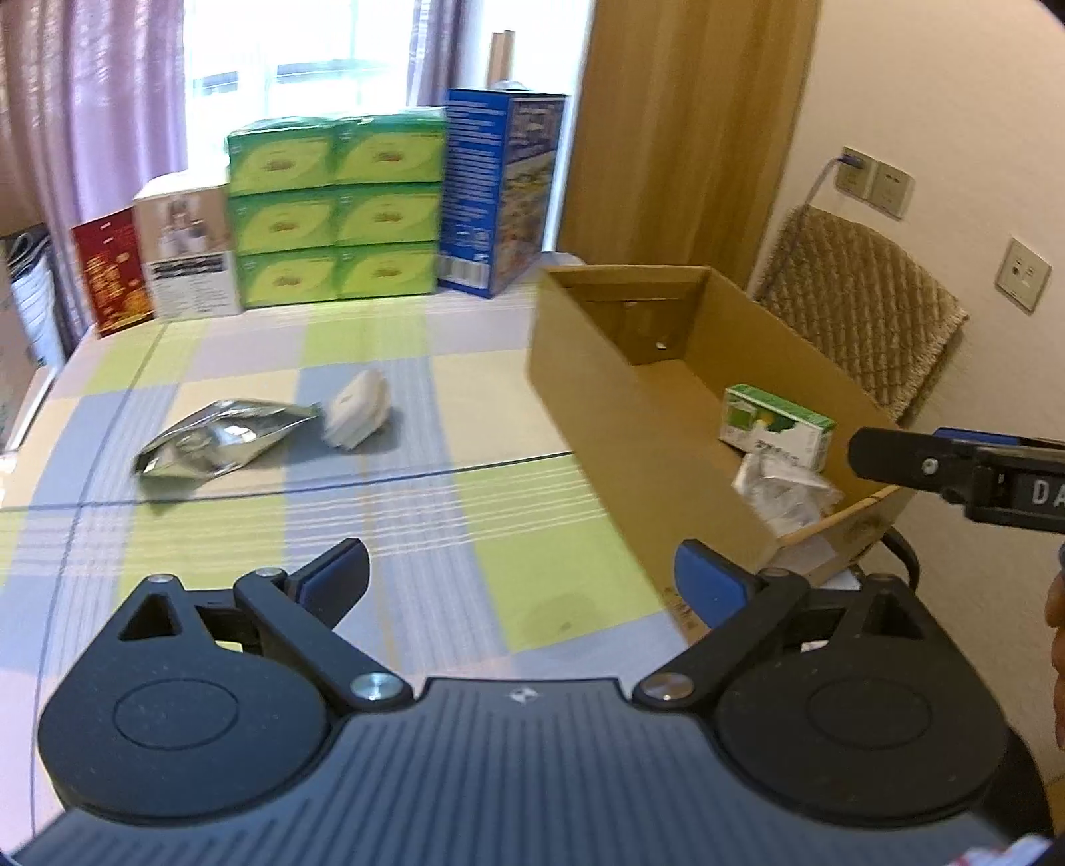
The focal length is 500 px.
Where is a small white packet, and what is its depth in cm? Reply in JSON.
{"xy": [357, 407], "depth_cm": 39.4}
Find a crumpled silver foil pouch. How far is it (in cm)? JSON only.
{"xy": [220, 443], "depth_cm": 36.6}
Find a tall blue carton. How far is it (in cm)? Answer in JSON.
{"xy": [500, 190], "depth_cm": 56.6}
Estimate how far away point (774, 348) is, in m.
0.457
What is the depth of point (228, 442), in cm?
36.8
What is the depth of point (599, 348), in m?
0.371
